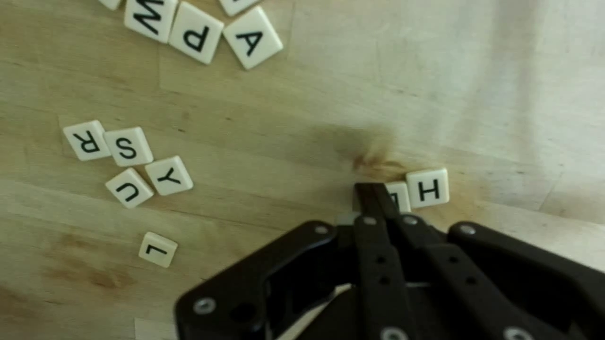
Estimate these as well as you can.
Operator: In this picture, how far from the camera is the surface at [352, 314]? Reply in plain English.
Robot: Measured from the camera, the surface at [352, 314] is 8.4 centimeters away.
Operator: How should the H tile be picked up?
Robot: Grip it gently by two opposite sides, taking care not to knock the tile beside it.
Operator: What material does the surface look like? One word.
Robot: Wood
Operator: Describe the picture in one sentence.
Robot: A black gripper reaches over a light wooden surface where pale letter tiles are scattered, including H, L, U, Y, S, R, P and A.
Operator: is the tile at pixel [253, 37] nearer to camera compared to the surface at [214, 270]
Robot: Yes.
